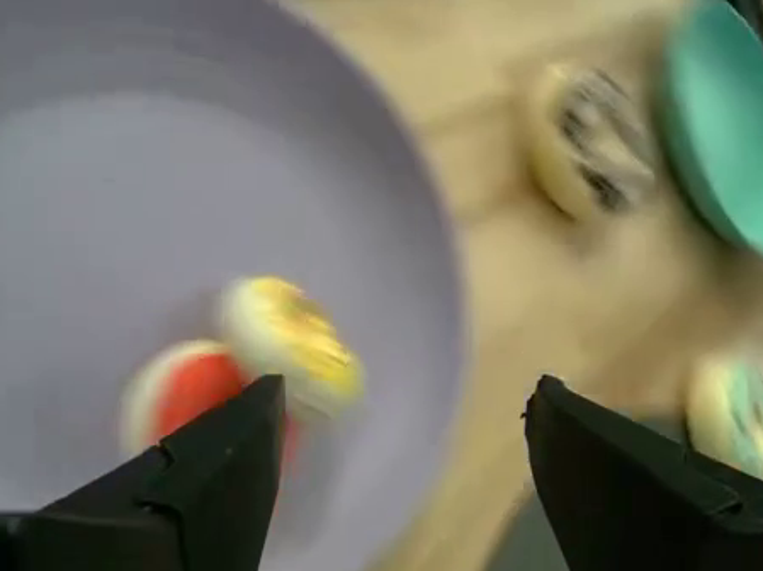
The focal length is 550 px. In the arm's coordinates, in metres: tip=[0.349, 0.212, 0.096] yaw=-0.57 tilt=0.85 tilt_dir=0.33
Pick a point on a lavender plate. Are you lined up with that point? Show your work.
Lavender plate: pixel (94, 155)
Where the gripper would land if lowered straight down: (238, 431)
Offset right in the picture ≈ -0.054 m
Offset up in the picture ≈ 0.079 m
Picture right, in the arm's axes = (cos(yaw), sin(yaw)) = (cos(-0.57), sin(-0.57)) = (0.842, -0.540)
Picture up, in the arm's axes = (-sin(yaw), cos(yaw)) = (0.540, 0.842)
Move = offset right × picture right + offset up × picture up = -0.054 × (0.842, -0.540) + 0.079 × (0.540, 0.842) = (-0.003, 0.096) m
Target = tip + move = (0.349, 0.212) + (-0.003, 0.096) = (0.346, 0.308) m
Distance to move = √((-0.003)² + 0.096²) = 0.096 m
Lined up (within 0.02 m)? 0.096 ≥ 0.02, so no
